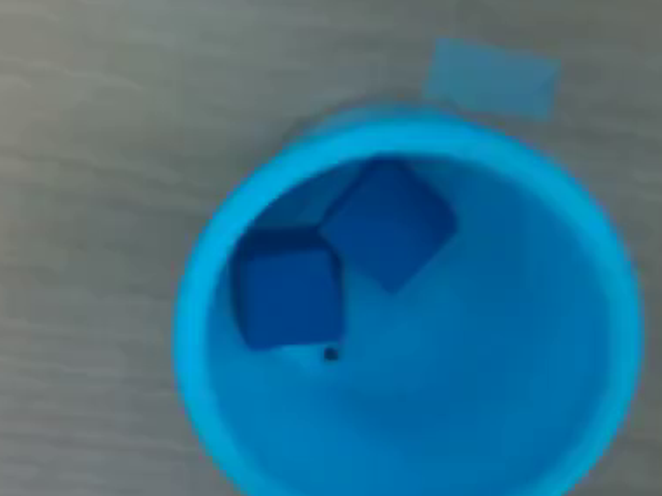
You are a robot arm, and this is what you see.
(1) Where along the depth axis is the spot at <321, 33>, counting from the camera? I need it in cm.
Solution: Maybe 28.6 centimetres.
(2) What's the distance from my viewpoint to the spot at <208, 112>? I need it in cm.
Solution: Estimated at 29.2 centimetres.
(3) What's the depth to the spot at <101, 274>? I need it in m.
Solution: It's about 0.308 metres away.
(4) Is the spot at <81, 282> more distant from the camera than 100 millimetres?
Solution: Yes
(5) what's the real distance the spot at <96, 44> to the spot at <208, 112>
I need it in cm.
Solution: About 3.6 centimetres.
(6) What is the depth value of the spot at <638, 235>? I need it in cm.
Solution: Roughly 30.3 centimetres from the viewpoint.
